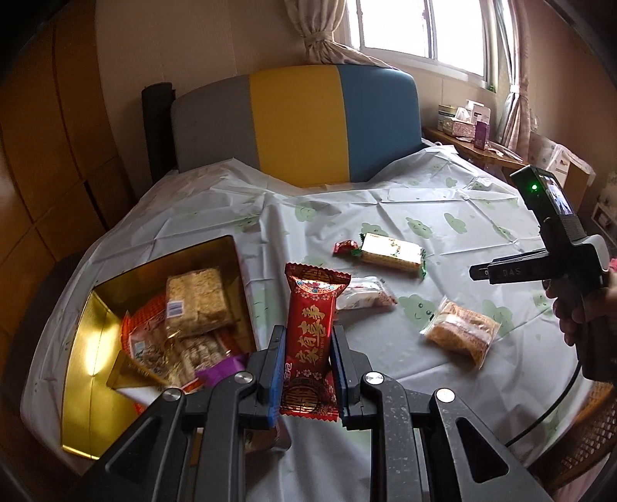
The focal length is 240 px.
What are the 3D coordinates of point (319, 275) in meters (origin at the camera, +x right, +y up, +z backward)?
(0.007, -0.003, -0.135)

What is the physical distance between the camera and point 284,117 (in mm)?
813

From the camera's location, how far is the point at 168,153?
35.23 inches

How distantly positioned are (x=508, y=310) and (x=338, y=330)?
0.996ft

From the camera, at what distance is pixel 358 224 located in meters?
0.401

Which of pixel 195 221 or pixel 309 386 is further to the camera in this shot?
pixel 195 221

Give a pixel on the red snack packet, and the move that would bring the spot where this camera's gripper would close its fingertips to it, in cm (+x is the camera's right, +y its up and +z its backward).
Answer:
[311,332], offset (0.3, 0.4, 1.9)

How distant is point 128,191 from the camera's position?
42.57 inches

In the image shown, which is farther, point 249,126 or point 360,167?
point 360,167

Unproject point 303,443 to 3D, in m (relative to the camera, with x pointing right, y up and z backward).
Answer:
(-0.003, -0.154, -0.169)

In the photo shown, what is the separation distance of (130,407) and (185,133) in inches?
40.44

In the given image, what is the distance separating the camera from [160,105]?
2.477 ft

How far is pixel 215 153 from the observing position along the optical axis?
0.864 meters

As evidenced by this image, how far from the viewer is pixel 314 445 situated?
16.6 cm

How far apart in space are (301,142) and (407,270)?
783mm

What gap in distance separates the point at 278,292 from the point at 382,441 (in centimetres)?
26.0

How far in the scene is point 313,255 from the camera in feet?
1.132

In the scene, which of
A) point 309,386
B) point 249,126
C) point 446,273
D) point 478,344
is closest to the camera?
point 309,386
